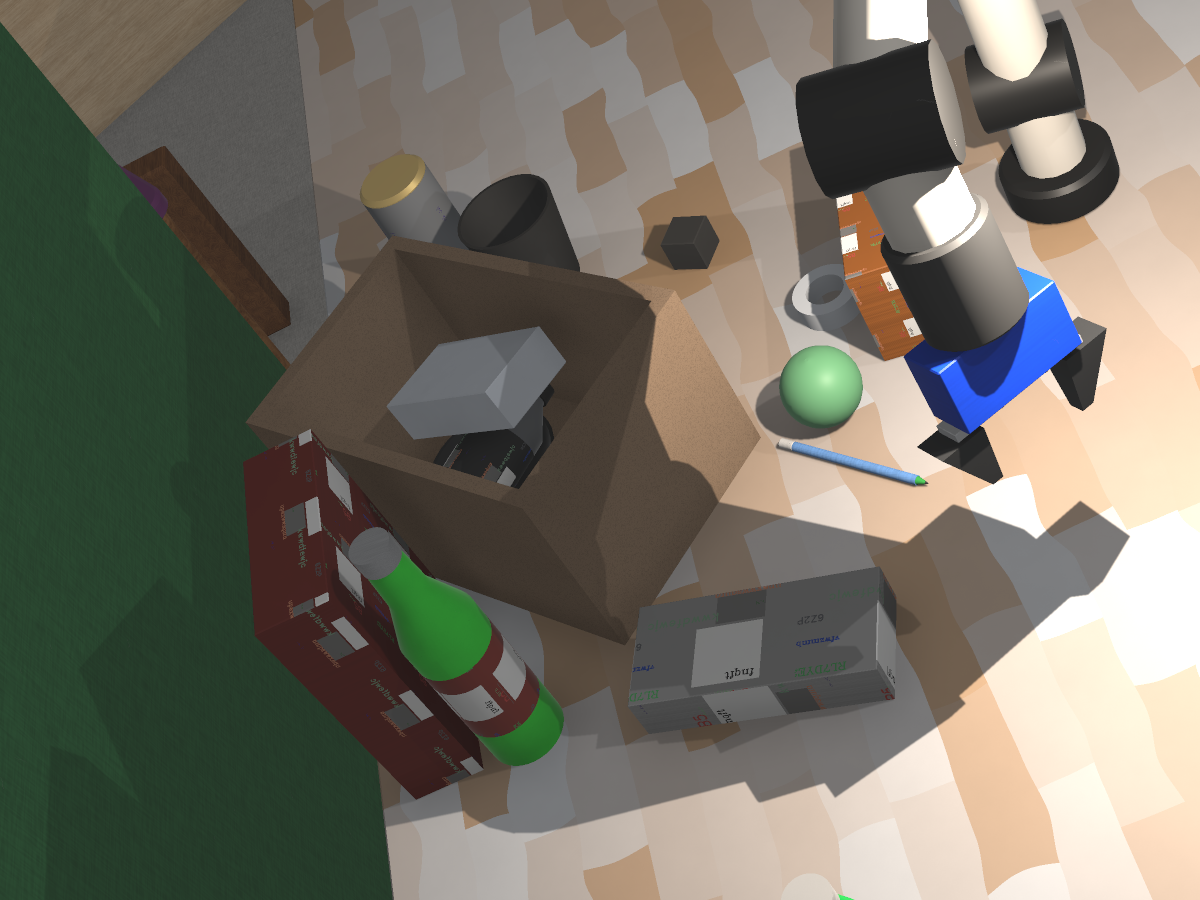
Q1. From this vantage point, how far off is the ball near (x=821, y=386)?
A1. 1.41 m.

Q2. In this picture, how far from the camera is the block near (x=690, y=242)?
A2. 1.61 m.

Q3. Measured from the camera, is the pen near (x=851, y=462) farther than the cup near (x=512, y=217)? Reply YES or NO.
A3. NO.

